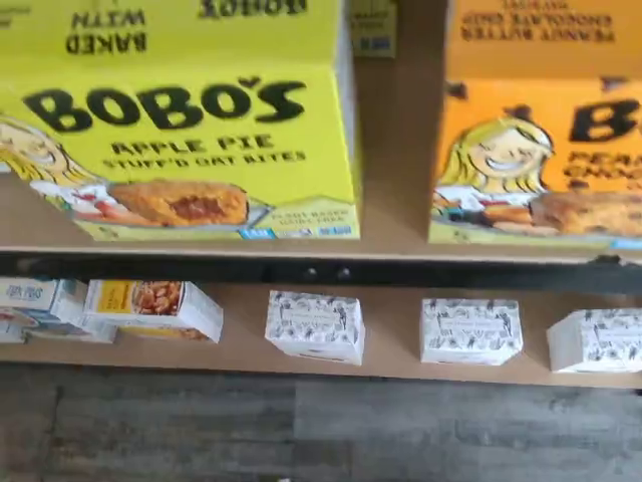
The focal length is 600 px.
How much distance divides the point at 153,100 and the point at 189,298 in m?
0.649

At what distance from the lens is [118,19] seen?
20.8 centimetres

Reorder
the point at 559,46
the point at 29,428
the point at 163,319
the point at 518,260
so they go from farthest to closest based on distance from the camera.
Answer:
the point at 29,428 > the point at 163,319 > the point at 518,260 > the point at 559,46

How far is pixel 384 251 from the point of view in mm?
334

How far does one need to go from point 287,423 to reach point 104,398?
32.9cm

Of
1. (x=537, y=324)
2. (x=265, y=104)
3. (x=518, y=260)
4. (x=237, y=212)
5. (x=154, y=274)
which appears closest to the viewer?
(x=265, y=104)

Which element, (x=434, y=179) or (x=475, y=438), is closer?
(x=434, y=179)

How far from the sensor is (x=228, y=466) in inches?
39.72

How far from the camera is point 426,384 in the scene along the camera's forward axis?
1.013 m

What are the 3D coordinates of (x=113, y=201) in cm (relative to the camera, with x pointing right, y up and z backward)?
(-10.4, 2.4, -29.4)

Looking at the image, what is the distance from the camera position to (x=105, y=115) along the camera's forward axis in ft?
0.740

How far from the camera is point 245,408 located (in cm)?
103.5

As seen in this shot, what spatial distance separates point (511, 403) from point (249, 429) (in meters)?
0.435

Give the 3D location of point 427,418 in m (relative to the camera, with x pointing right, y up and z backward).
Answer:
(0.161, -0.272, -0.996)

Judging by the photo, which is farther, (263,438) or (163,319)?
(263,438)

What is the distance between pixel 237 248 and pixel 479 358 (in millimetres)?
594

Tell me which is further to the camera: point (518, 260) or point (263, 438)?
point (263, 438)

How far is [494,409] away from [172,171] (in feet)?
2.787

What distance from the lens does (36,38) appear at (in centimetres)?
20.9

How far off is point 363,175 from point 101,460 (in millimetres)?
893

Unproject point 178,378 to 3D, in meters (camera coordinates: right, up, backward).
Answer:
(-0.266, -0.221, -1.065)

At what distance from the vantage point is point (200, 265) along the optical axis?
1.213 ft

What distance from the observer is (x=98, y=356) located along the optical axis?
1.018 meters
